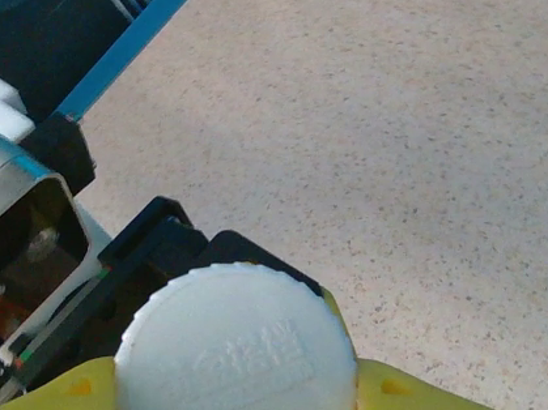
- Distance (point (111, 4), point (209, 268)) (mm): 693
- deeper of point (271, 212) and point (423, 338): point (271, 212)
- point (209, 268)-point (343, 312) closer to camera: point (209, 268)
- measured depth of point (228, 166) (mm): 512
